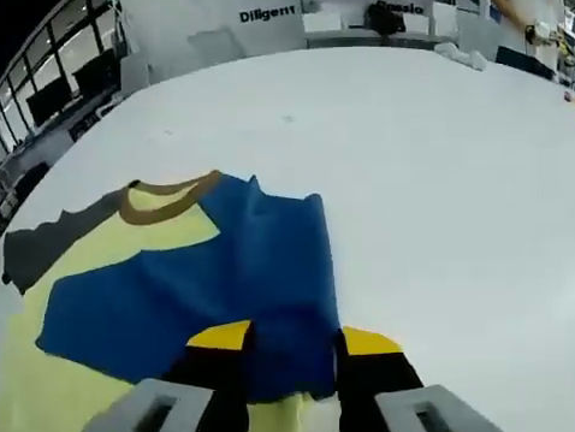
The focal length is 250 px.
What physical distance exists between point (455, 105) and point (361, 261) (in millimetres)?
337

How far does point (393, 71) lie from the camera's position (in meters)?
0.457

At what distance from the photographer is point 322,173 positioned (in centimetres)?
23.6

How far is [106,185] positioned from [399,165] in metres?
0.390

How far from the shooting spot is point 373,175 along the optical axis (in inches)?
8.83

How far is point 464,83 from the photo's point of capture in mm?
394

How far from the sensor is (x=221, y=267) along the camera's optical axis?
17.4cm

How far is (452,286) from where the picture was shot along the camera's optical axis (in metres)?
0.136

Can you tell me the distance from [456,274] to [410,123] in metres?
0.219

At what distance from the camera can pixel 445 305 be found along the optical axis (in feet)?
0.426

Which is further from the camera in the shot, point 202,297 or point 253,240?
point 253,240

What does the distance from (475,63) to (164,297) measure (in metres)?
0.867

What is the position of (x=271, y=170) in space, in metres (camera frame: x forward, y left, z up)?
(0.253, 0.016, 0.046)

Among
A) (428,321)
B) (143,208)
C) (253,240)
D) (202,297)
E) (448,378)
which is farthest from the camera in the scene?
(143,208)

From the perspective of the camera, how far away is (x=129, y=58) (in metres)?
1.493

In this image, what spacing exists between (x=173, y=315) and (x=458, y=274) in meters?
0.195

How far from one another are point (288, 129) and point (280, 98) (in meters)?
0.128

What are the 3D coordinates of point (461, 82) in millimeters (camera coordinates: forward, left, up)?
(398, -377, 288)

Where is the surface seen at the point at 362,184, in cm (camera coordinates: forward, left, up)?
(21.7, -6.7, 2.8)

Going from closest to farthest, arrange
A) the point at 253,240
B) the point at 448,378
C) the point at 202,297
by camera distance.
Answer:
the point at 448,378, the point at 202,297, the point at 253,240

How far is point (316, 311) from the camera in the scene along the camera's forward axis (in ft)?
0.449

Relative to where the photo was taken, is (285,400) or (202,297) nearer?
(285,400)

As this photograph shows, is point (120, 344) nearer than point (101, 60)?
Yes
